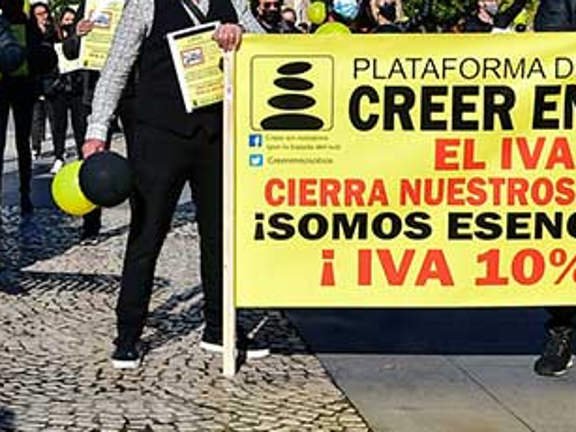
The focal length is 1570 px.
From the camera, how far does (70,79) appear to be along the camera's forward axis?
1454 cm

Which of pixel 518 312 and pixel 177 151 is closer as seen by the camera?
pixel 177 151

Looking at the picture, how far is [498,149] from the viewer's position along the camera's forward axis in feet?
20.9

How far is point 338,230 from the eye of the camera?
6453mm

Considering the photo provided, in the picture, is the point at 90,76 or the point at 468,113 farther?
the point at 90,76

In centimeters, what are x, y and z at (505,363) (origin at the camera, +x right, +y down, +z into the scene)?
(96, 65, 695)

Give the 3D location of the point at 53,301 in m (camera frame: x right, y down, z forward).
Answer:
(-1.25, 0.45, 8.59)

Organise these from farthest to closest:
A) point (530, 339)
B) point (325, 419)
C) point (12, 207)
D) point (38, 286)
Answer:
point (12, 207) → point (38, 286) → point (530, 339) → point (325, 419)

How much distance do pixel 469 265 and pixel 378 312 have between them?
5.95ft

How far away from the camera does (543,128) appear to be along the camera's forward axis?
6348 millimetres

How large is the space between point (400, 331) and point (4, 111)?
10.0ft

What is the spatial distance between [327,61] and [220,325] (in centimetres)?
137

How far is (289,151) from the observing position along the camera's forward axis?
6.44m

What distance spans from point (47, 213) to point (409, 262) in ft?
21.6

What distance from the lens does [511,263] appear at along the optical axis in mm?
6423

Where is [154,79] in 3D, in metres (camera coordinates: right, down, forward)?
(-0.56, -0.58, 6.73)

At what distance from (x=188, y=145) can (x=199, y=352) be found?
1.00 m

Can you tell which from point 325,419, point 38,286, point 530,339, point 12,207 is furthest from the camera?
point 12,207

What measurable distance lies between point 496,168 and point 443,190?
234mm

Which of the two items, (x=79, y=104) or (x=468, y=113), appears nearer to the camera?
(x=468, y=113)

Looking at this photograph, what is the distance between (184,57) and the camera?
6.53 m

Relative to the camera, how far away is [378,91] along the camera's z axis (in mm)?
6366

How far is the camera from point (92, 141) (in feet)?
22.1
